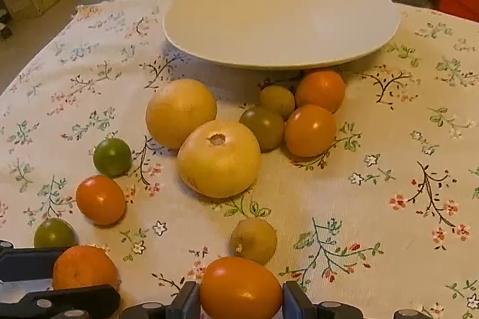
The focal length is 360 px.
Does the smooth orange fruit at <324, 88> fall short of being as far from the camera as the orange tomato at <239, 292>? Answer: No.
Which of the large yellow fruit at <218, 159> or the orange tomato at <239, 292> could a straight wire from the camera reach only using the longer length? Answer: The large yellow fruit.
Tap the orange tomato at <239, 292> on its right side, camera view. Does the orange tomato at <239, 292> end up farther or closer, relative to the smooth orange fruit at <324, 88>? Answer: Farther.
If the smooth orange fruit at <324, 88> had to be moved to sit on the centre marker, should it go left or right? Answer: Left.
